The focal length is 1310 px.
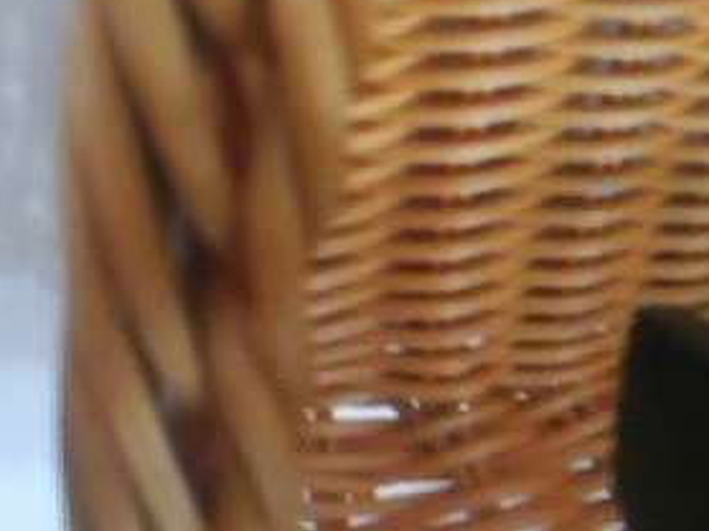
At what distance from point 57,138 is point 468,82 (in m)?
0.053

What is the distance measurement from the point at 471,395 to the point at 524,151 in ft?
0.140

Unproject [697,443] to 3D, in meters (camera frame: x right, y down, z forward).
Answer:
(0.028, 0.014, 0.112)

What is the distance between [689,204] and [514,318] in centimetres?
3.0

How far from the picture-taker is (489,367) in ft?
0.650

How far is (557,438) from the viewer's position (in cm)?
20.2

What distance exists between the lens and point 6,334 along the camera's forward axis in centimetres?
18.1

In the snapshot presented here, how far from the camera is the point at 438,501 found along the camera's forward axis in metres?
0.197

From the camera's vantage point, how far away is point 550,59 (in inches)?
6.64

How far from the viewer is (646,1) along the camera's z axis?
169mm

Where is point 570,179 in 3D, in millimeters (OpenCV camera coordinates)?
(29, -12, 182)

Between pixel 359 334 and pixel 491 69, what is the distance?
1.71 inches

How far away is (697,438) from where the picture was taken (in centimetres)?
11.2

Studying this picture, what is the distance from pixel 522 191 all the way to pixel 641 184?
18mm

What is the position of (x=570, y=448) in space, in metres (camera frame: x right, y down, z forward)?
(0.032, 0.027, 0.201)

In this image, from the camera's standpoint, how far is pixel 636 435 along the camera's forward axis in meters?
0.126

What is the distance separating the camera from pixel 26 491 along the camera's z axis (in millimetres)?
198
